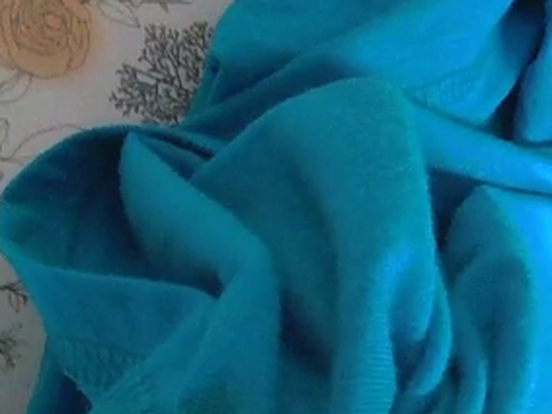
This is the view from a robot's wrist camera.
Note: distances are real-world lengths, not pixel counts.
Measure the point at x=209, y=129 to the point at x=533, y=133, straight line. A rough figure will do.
0.10 m
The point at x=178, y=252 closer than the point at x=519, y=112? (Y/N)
Y
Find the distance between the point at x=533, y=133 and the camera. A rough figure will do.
0.22 m
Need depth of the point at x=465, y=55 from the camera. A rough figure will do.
0.21 m
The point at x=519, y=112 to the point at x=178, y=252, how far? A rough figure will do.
0.14 m
